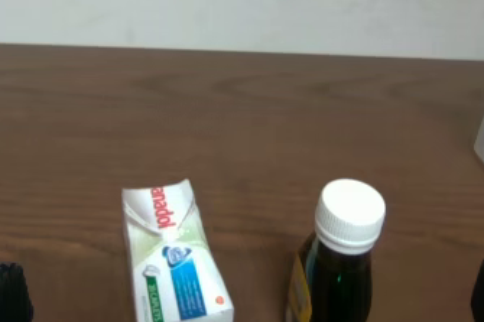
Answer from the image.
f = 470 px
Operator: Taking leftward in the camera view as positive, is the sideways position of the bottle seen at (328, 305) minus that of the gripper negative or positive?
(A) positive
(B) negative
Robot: (B)
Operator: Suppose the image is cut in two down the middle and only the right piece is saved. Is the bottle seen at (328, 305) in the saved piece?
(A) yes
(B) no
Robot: (A)
